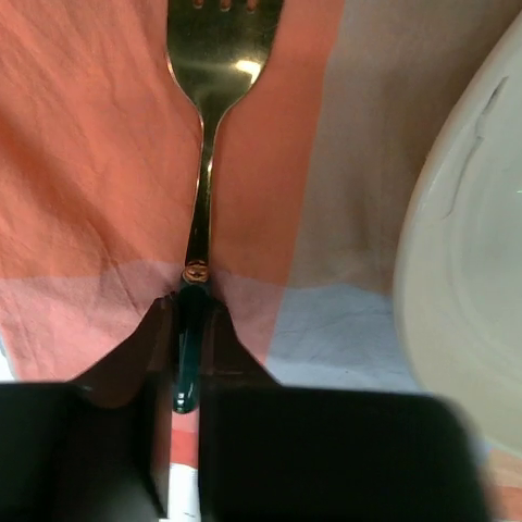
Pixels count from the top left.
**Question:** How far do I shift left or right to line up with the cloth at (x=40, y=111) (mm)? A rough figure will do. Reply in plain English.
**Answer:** Laterally, the cloth lies away from the gripper tips by 34 millimeters to the left.

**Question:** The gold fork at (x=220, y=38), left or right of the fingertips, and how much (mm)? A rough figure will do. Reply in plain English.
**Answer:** To be in line with the gold fork at (x=220, y=38), the fingertips should slide 9 millimeters to the right.

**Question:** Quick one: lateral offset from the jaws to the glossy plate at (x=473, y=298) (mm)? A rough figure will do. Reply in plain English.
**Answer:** The left/right gap between the gripper fingers and the glossy plate at (x=473, y=298) measures 86 millimeters to the right.

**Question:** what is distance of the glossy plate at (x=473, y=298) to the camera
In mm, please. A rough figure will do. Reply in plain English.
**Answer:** The glossy plate at (x=473, y=298) appears at a camera distance of 127 millimeters.

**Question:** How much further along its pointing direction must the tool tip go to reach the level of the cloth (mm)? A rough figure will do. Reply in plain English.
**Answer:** For the fingertips to be even with the cloth, the arm must advance 10 millimeters.

